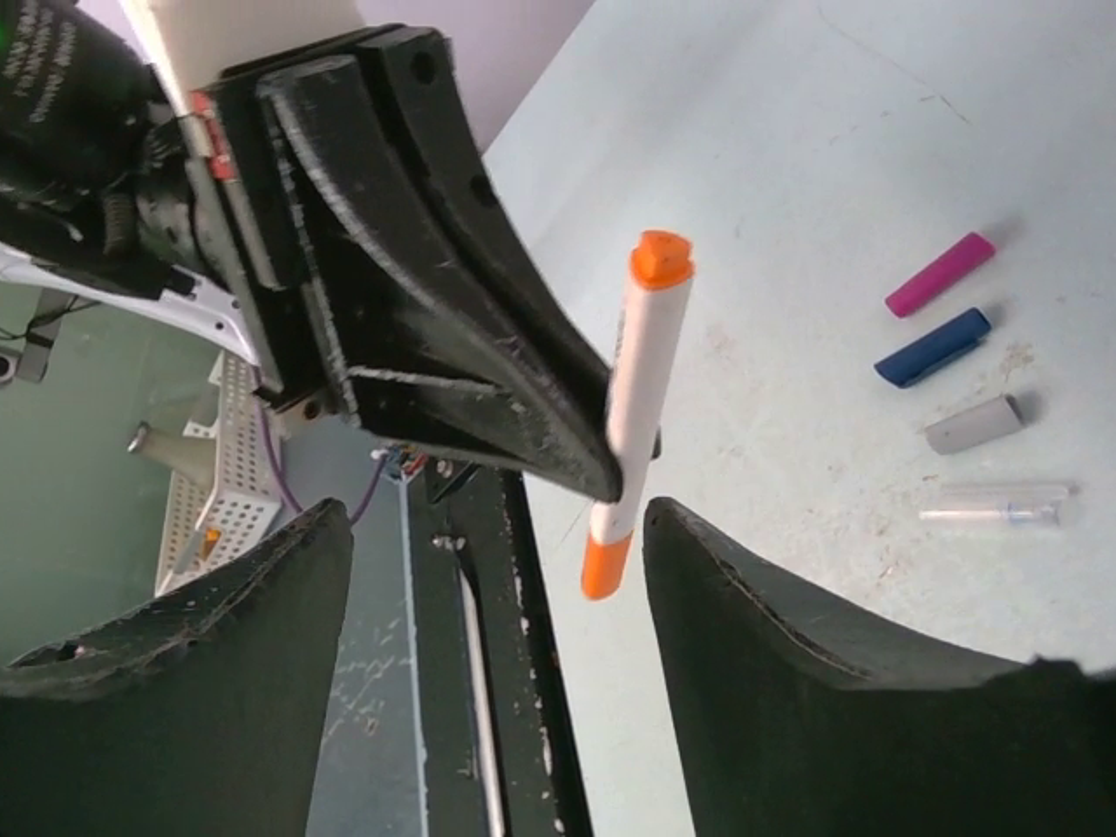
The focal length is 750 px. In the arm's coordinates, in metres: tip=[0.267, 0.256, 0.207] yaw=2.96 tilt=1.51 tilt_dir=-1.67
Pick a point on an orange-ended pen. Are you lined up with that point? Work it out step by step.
Orange-ended pen: at (658, 288)
Where the gripper would land if lowered vertically: (978, 667)
Gap right in the picture ≈ 0.042 m, after correcting for the viewing angle (in raw pixels, the point is left of the landing spot)
Gap up in the picture ≈ 0.032 m
Picture right, in the arm's axes = (cos(yaw), sin(yaw)) = (cos(2.96), sin(2.96)) = (-0.984, 0.181)
Picture up, in the arm's axes = (-sin(yaw), cos(yaw)) = (-0.181, -0.984)
Move = gap right × picture right + gap up × picture up = 0.042 × (-0.984, 0.181) + 0.032 × (-0.181, -0.984) = (-0.047, -0.024) m
New position = tip + move = (0.267, 0.256) + (-0.047, -0.024) = (0.220, 0.232) m
Distance to move = √((-0.047)² + (-0.024)²) = 0.053 m
Lined up (within 0.02 m)? 0.053 ≥ 0.02, so no
